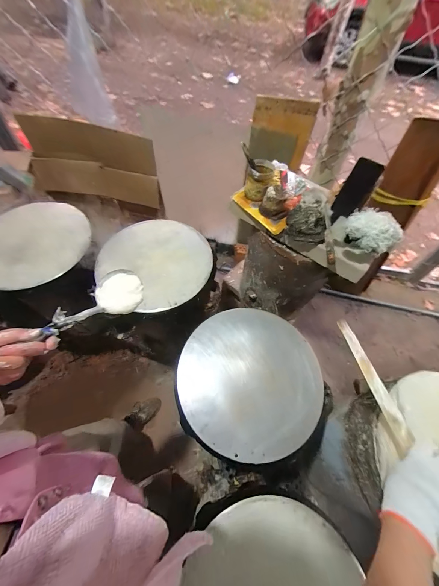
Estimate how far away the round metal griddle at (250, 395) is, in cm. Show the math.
Endpoints: (250, 308), (250, 465)
Real span ≈ 42.4 cm
Span in the image = 465 - 308 = 157 px
Focal length ≈ 230 px
Depth = focal length * real span / span in the image = 230 * 42.4 / 157 = 62.1 cm
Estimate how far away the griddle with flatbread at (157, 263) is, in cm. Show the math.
Endpoints: (94, 267), (213, 267)
Real span ≈ 40.8 cm
Span in the image = 213 - 94 = 119 px
Depth = focal length * real span / span in the image = 230 * 40.8 / 119 = 78.9 cm
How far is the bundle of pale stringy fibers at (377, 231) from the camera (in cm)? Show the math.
Endpoints: (344, 232), (403, 232)
Real span ≈ 17.6 cm
Span in the image = 403 - 344 = 59 px
Depth = focal length * real span / span in the image = 230 * 17.6 / 59 = 68.6 cm
